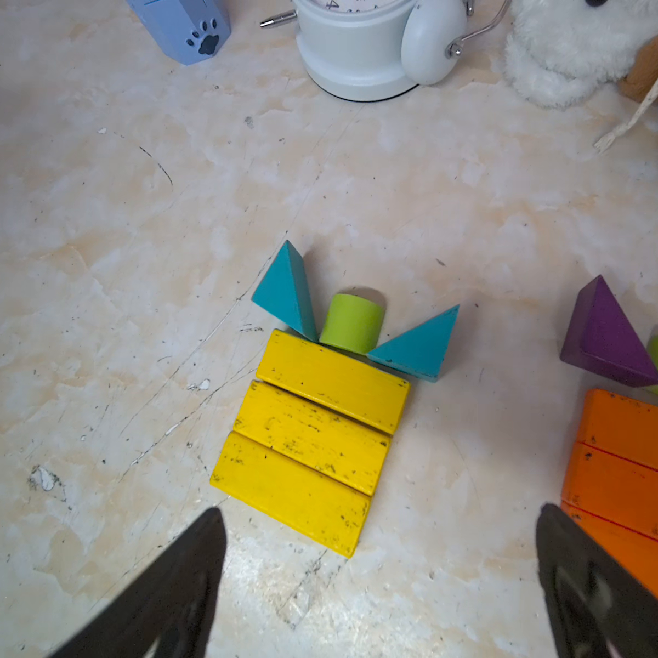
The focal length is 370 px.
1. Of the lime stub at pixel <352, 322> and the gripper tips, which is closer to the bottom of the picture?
The gripper tips are nearer the bottom of the picture than the lime stub at pixel <352, 322>.
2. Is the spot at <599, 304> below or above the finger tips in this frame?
In the frame, the spot at <599, 304> is above the finger tips.
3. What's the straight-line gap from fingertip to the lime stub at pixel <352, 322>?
Looks like 13.6 cm.
